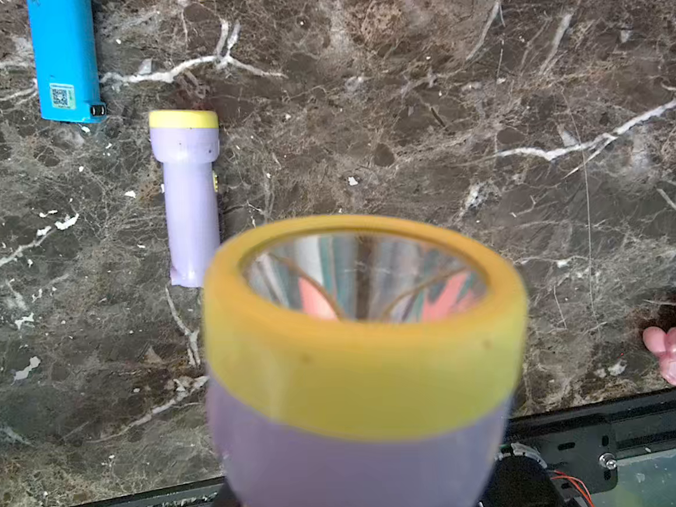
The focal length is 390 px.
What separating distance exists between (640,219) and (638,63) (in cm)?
11.2

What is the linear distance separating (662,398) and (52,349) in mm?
546

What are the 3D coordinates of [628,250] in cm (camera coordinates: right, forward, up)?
(24.2, 32.5, 0.3)

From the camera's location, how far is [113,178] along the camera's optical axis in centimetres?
31.0

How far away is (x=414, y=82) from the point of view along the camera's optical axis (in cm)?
29.3

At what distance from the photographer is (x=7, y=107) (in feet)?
0.973

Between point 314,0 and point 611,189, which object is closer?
point 314,0

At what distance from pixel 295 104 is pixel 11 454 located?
398 mm

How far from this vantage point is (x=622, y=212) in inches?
12.50

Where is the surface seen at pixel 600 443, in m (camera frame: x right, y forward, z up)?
(0.233, 0.351, -0.156)

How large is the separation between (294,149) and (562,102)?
8.21 inches

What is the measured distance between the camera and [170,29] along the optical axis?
0.933ft

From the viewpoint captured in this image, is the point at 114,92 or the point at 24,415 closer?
the point at 114,92

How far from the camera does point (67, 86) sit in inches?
10.43

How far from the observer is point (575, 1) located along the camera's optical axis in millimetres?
280

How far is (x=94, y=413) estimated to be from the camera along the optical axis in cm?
36.1

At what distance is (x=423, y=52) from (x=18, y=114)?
0.311 metres

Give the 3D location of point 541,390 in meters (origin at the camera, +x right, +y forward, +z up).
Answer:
(0.184, 0.356, -0.114)

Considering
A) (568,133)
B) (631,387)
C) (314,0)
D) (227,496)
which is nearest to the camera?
(227,496)

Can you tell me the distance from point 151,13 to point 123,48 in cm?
3.2

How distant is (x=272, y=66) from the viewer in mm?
291

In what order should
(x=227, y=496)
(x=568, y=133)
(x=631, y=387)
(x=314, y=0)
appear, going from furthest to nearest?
(x=631, y=387)
(x=568, y=133)
(x=314, y=0)
(x=227, y=496)

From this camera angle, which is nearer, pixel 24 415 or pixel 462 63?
pixel 462 63
